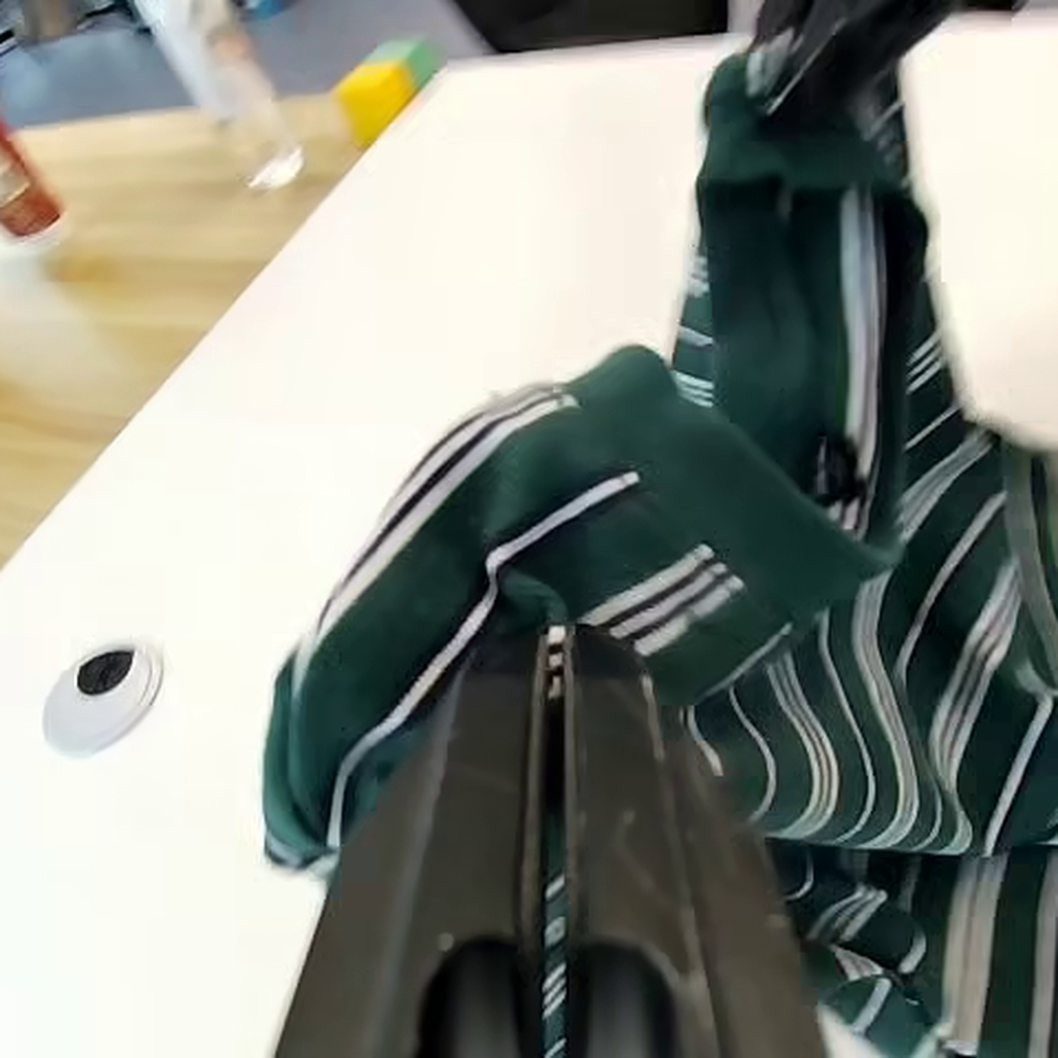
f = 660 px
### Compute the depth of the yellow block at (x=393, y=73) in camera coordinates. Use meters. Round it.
about 0.56 meters

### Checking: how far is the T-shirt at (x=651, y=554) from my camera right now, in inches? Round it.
about 4 inches

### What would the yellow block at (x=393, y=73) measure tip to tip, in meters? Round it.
about 0.10 meters

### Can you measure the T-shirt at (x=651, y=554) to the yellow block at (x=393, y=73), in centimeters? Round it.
about 63 centimeters

